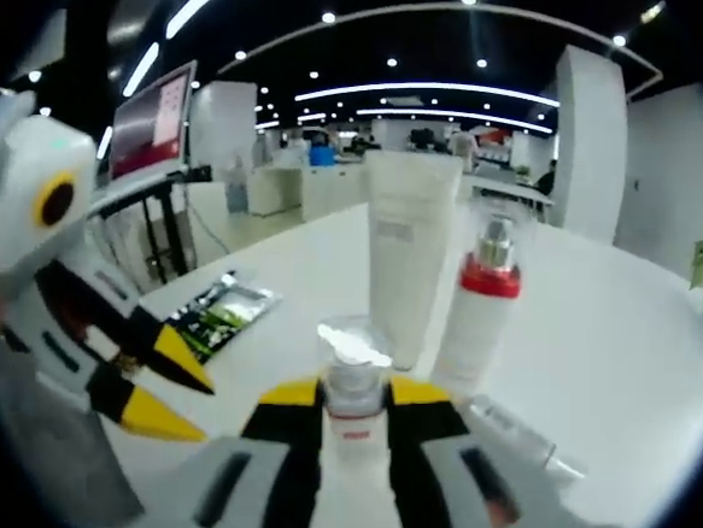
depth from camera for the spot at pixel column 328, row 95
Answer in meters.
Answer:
Roughly 4.554 meters from the viewpoint.
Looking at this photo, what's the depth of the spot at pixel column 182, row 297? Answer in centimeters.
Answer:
32.5 centimeters, roughly.
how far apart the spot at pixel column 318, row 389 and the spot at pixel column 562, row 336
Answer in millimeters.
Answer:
roughly 325 millimeters
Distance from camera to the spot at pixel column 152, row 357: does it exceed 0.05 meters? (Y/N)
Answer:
Y
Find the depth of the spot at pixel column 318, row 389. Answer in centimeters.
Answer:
It's 9.7 centimeters away.
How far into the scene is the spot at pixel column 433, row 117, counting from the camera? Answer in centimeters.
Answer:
It's 443.8 centimeters away.
